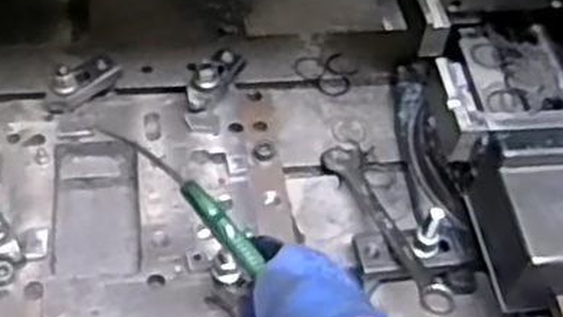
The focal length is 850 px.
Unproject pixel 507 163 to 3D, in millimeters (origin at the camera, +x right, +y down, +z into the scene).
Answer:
(209, 5, 806)

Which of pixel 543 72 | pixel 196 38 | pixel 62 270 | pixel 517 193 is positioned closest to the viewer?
pixel 517 193

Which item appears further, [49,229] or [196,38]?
[196,38]

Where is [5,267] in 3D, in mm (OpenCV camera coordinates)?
(-284, 112, 848)

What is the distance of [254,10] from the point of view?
151.5cm

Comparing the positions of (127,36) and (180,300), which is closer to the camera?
(180,300)

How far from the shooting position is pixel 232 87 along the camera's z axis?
104.7 centimetres

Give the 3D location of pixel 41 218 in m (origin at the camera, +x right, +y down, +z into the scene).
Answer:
(-0.261, 0.065, 0.900)

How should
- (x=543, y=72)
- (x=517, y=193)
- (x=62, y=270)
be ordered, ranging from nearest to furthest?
1. (x=517, y=193)
2. (x=62, y=270)
3. (x=543, y=72)

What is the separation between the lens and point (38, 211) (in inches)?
35.68

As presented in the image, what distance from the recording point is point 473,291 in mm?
913

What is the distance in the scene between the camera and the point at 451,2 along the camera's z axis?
96.8cm

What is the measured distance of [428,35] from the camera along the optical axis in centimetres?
91.4

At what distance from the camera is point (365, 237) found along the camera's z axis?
35.57 inches

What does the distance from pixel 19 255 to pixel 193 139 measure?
248 mm

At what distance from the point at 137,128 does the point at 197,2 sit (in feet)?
1.906

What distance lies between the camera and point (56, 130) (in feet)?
3.217

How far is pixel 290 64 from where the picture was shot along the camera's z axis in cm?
109.5

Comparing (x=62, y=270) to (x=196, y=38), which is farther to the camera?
(x=196, y=38)

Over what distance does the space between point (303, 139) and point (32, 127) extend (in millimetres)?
324

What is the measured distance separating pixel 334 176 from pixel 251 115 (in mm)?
124

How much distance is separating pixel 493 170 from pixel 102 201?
16.96 inches

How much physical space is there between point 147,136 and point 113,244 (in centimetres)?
14.2
